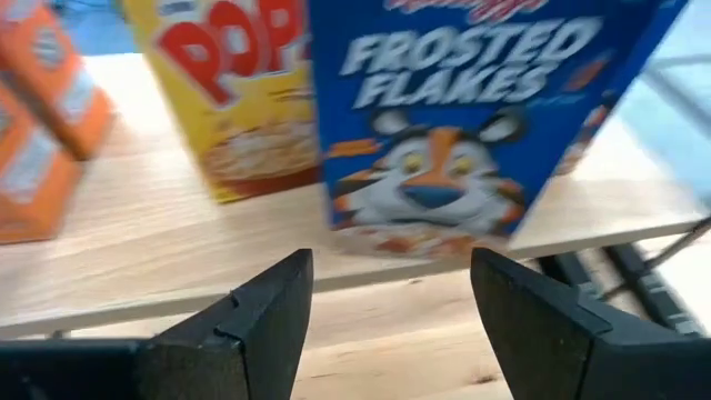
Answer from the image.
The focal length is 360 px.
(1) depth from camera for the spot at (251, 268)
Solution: ~15.3 centimeters.
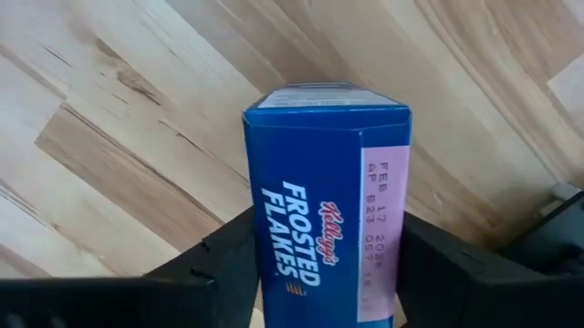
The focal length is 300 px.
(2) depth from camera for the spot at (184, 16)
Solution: ~17.5 centimeters.
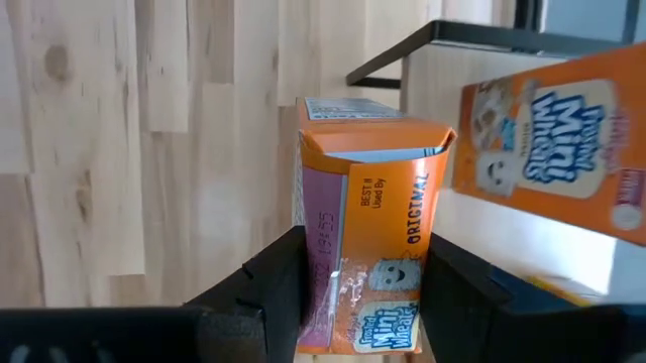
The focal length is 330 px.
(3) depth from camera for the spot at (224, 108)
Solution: ~32.7 centimeters.
